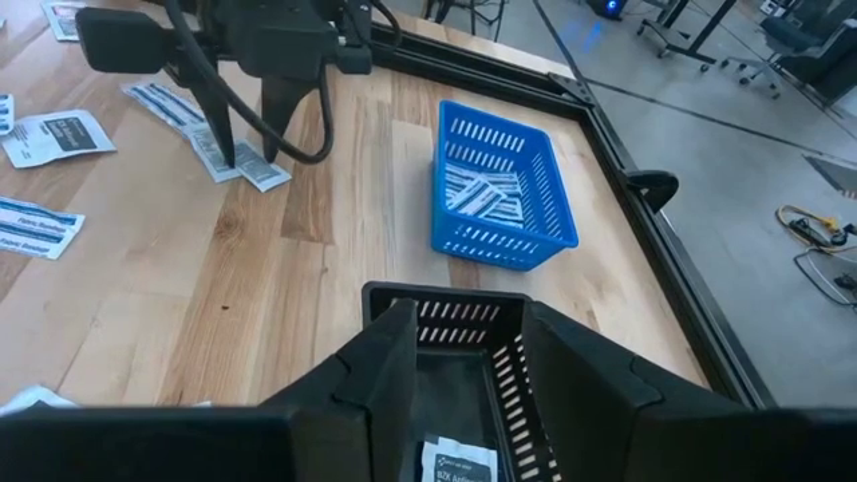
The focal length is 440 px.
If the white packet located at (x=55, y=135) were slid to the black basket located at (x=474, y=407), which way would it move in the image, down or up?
Down
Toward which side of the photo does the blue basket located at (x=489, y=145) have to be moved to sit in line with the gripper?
Left
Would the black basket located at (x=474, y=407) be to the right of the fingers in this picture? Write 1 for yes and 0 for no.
1
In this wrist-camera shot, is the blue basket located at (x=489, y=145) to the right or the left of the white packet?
Right
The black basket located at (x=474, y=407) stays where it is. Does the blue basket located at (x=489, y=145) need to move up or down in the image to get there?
Down
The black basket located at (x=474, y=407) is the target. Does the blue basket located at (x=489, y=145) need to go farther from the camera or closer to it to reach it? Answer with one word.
Closer
